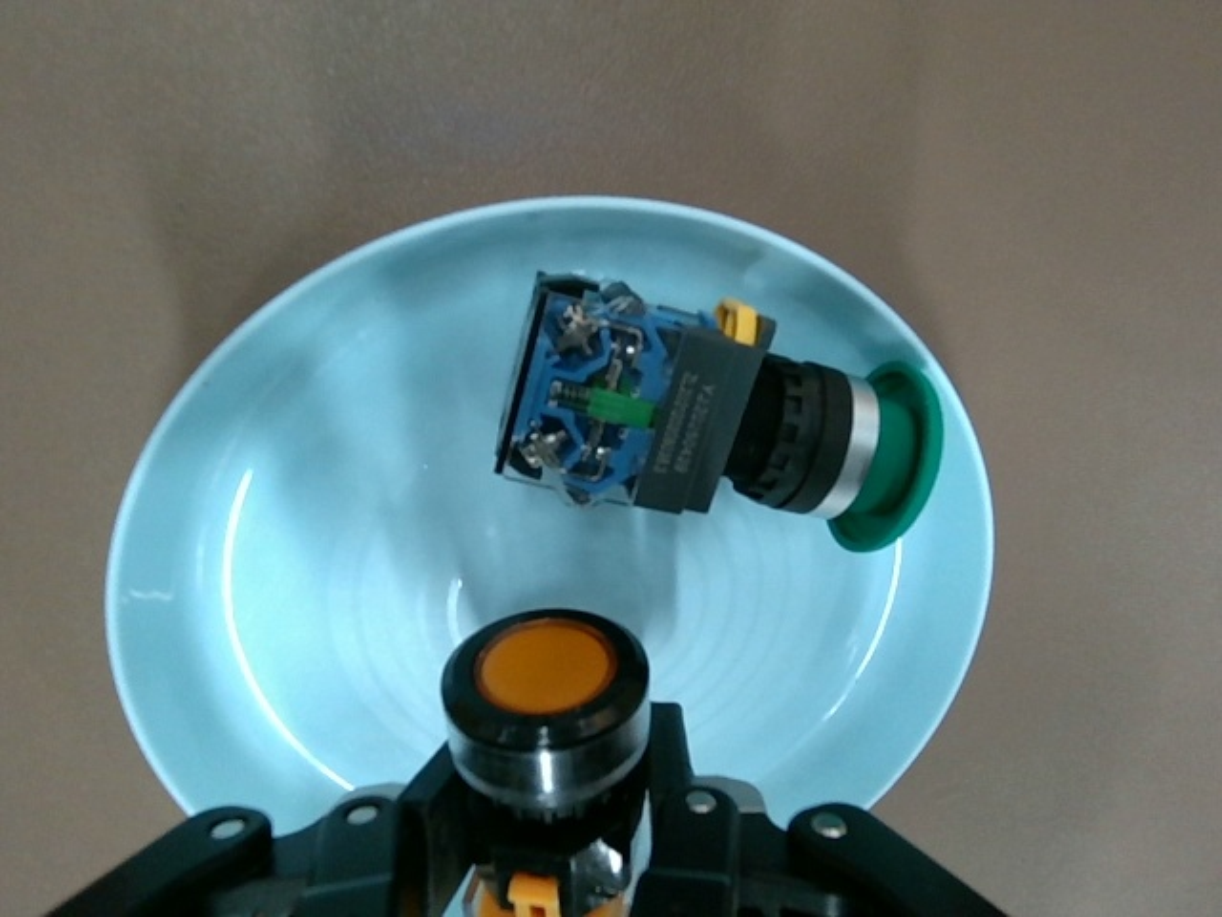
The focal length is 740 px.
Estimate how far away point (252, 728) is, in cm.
16.8
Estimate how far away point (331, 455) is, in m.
0.148
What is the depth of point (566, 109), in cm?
13.4
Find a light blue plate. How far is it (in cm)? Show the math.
Position in the image: (319, 530)
Opposite edges: (119, 521), (989, 504)
Size in pixels = √((989 − 119)² + (521 − 504)²) = 870 px
Real size ≈ 17.0 cm
Depth = focal length × real size / size in pixels = 740 × 17.0 / 870 = 14.5 cm
